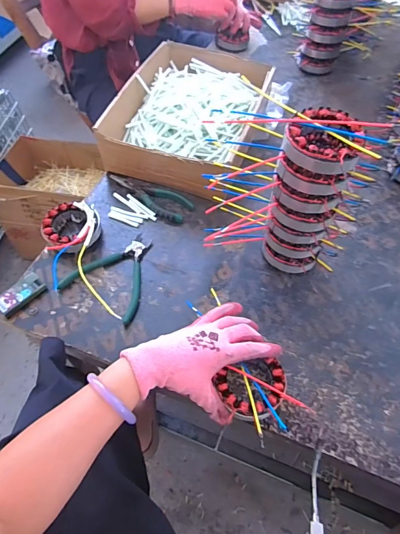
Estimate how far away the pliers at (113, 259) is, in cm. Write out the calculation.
Edge pixels: (150, 243), (111, 314)
Real size across the line of sight ≈ 12.3 cm
Size in the image = √((150 - 111)² + (314 - 243)²) = 81 px
Focal length ≈ 370 px
Distance from the camera = focal length × real size / size in the image = 370 × 12.3 / 81 = 56.2 cm
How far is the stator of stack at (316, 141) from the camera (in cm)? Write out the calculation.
Edge pixels: (283, 153), (357, 153)
Real size across the line of sight ≈ 8.3 cm
Size in the image = 357 - 283 = 74 px
Distance from the camera = focal length × real size / size in the image = 370 × 8.3 / 74 = 41.5 cm
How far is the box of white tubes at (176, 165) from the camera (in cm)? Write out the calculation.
Edge pixels: (209, 49), (147, 182)
Real size across the line of sight ≈ 28.0 cm
Size in the image = √((209 - 147)² + (182 - 49)²) = 147 px
Distance from the camera = focal length × real size / size in the image = 370 × 28.0 / 147 = 70.5 cm
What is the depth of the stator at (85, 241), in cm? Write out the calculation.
Edge pixels: (83, 200), (109, 313)
Real size across the line of sight ≈ 17.2 cm
Size in the image = √((109 - 83)² + (313 - 200)²) = 116 px
Distance from the camera = focal length × real size / size in the image = 370 × 17.2 / 116 = 54.9 cm
